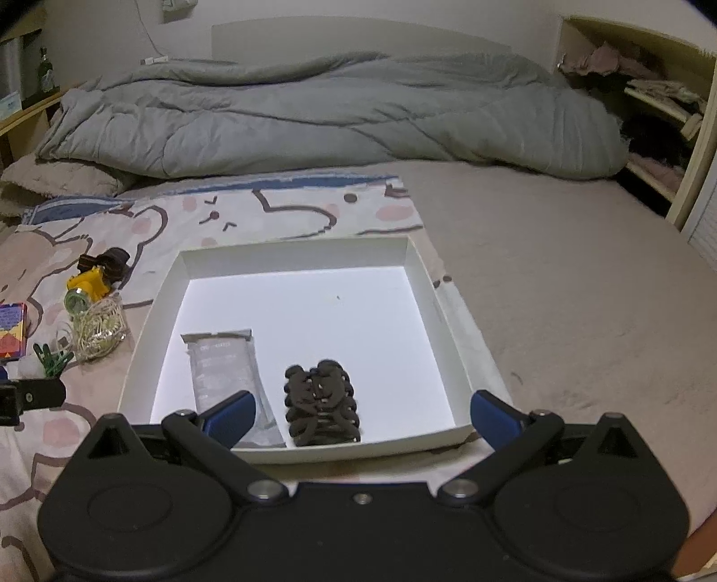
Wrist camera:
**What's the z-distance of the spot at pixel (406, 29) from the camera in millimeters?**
898 mm

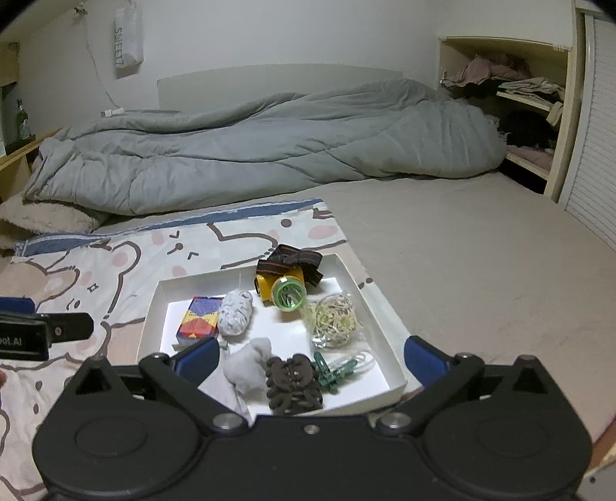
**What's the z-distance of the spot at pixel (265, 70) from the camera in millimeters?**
1027 mm

